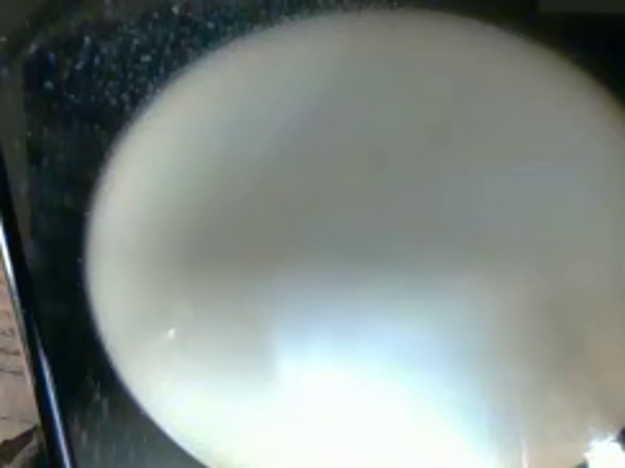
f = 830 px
does point (108, 254) exceed 100 millimetres in distance from the camera Answer: Nope.
Point (3, 407) farther than point (203, 134) by? Report lengths in millimeters. A rough figure will do. Leave out the unit. Answer: 26
distance from point (3, 407) to point (108, 254)? Report lengths in millimeters. A rough figure will do. Leave out the unit. Answer: 31
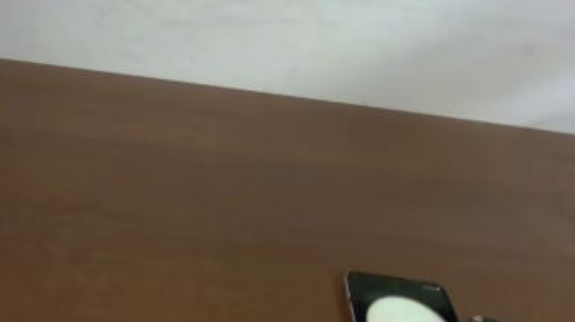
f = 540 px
does point (144, 22) exceed 300 millimetres in distance from the camera Answer: Yep.
distance from point (235, 212) to point (144, 22)? Report lengths in millimeters. A rough figure will do. Leave out the unit. Answer: 271
